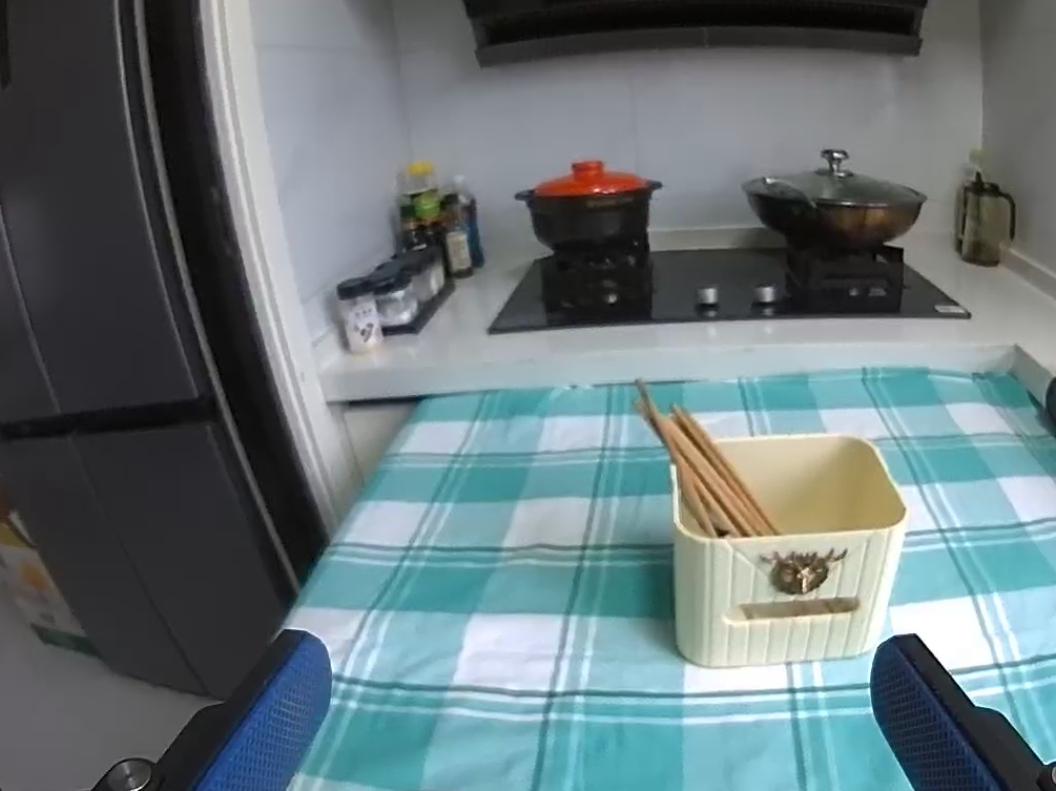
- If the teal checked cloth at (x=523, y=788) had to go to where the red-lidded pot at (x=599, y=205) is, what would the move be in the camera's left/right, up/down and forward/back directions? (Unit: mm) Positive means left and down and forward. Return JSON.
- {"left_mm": -51, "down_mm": -605, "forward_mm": 585}
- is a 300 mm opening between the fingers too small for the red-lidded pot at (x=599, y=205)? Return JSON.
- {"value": false}
